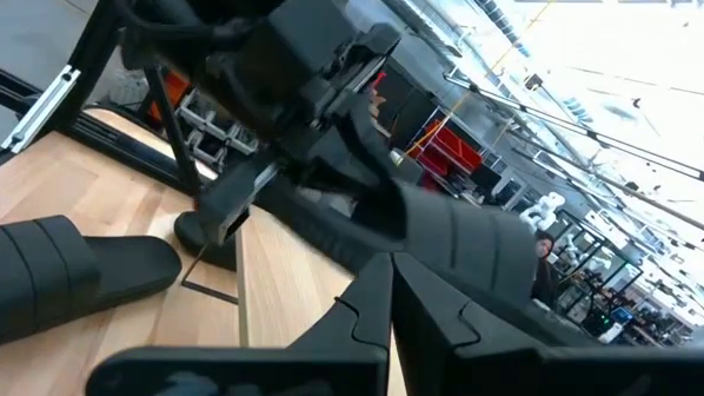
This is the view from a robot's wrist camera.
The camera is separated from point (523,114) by 4.774 m.
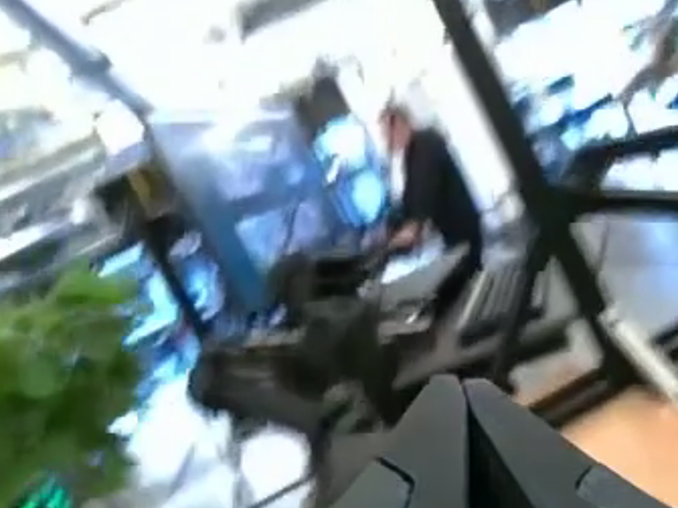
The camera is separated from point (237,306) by 1.138 m.
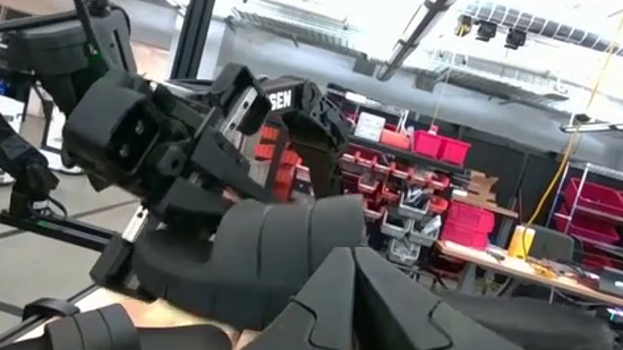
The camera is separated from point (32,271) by 2.342 m.
